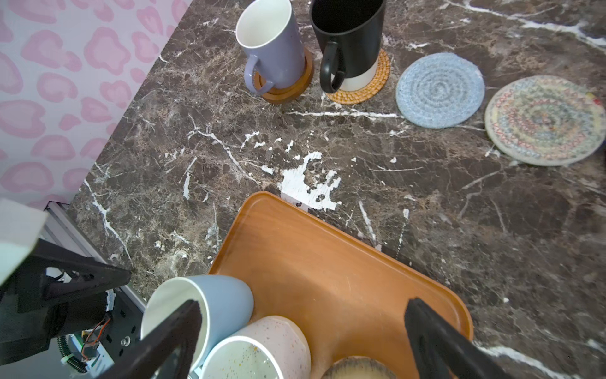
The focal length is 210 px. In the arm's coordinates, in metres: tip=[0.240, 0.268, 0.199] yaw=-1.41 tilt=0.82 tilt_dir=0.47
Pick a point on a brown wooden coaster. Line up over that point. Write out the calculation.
Brown wooden coaster: pixel (291, 93)
Going straight down, the gripper lands at: (346, 277)
Offset right in the picture ~ -0.069 m
Offset up in the picture ~ 0.269 m
Picture right, in the arm's axes = (cos(yaw), sin(yaw)) = (cos(-1.41), sin(-1.41)) = (0.160, -0.987)
Picture up, in the arm's axes = (-sin(yaw), cos(yaw)) = (0.987, 0.160)
Move = offset right * picture right + offset up * picture up = -0.069 * (0.160, -0.987) + 0.269 * (0.987, 0.160) = (0.254, 0.111) m
Goal = tip + move = (0.240, 0.268) + (0.254, 0.111) = (0.494, 0.379) m
Length of the move = sqrt(0.254**2 + 0.111**2) = 0.277 m
Lined up before the move (within 0.02 m)? 0.277 >= 0.02, so no
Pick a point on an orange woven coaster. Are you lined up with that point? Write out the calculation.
Orange woven coaster: pixel (374, 88)
Going straight down, the gripper lands at: (346, 277)
Offset right in the picture ~ 0.061 m
Offset up in the picture ~ 0.249 m
Picture right, in the arm's axes = (cos(yaw), sin(yaw)) = (cos(-1.41), sin(-1.41)) = (0.160, -0.987)
Picture up, in the arm's axes = (-sin(yaw), cos(yaw)) = (0.987, 0.160)
Move = offset right * picture right + offset up * picture up = 0.061 * (0.160, -0.987) + 0.249 * (0.987, 0.160) = (0.256, -0.020) m
Goal = tip + move = (0.240, 0.268) + (0.256, -0.020) = (0.496, 0.248) m
Length of the move = sqrt(0.256**2 + (-0.020)**2) = 0.257 m
Lined up (within 0.02 m)? 0.257 >= 0.02, so no
